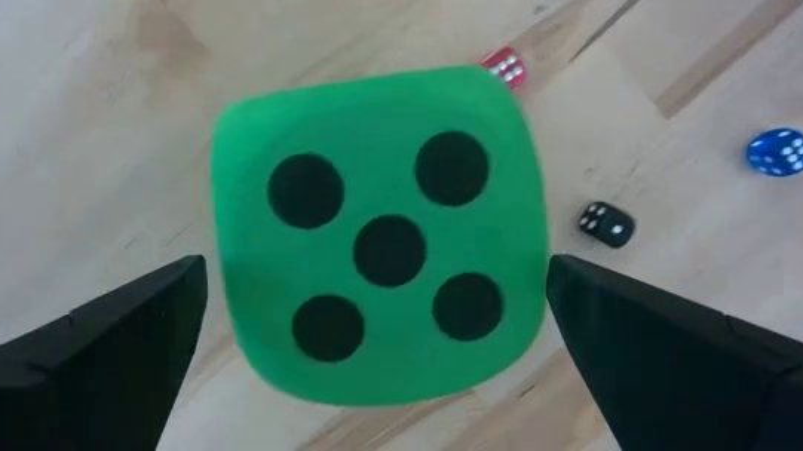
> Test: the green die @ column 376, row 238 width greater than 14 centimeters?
no
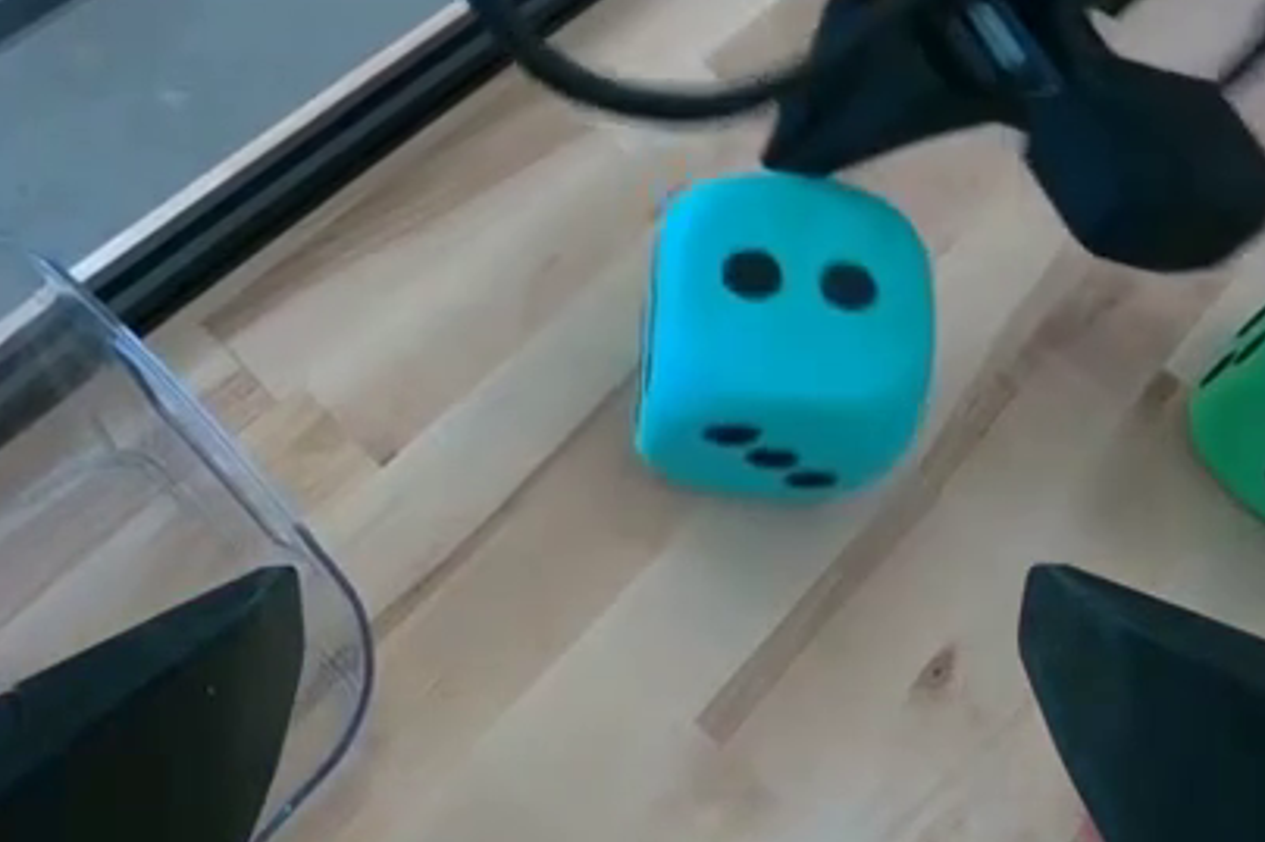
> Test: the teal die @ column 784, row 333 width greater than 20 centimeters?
no
